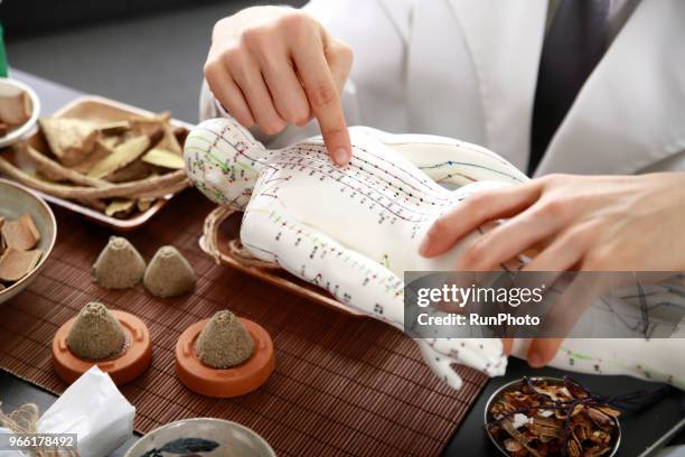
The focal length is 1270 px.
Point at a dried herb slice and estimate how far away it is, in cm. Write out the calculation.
Location: (120, 157)
Edges: (90, 176), (149, 139)
Span in the image = √((149 − 90)² + (176 − 139)²) = 70 px
Real span ≈ 5.1 cm
Distance from the camera = focal length × real span ÷ span in the image = 1270 × 5.1 ÷ 70 = 92.5 cm
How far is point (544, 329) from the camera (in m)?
0.670
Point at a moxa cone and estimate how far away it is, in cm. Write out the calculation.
Location: (224, 342)
Edges: (200, 360), (244, 326)
Span in the image = √((244 − 200)² + (360 − 326)²) = 56 px
Real span ≈ 3.3 cm
Distance from the camera = focal length × real span ÷ span in the image = 1270 × 3.3 ÷ 56 = 74.8 cm
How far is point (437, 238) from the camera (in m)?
0.680
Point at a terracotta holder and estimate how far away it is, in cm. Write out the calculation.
Location: (224, 376)
Edges: (176, 366), (274, 362)
Span in the image = √((274 − 176)² + (366 − 362)²) = 98 px
Real span ≈ 6.0 cm
Distance from the camera = focal length × real span ÷ span in the image = 1270 × 6.0 ÷ 98 = 77.8 cm
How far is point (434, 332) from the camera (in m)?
0.662
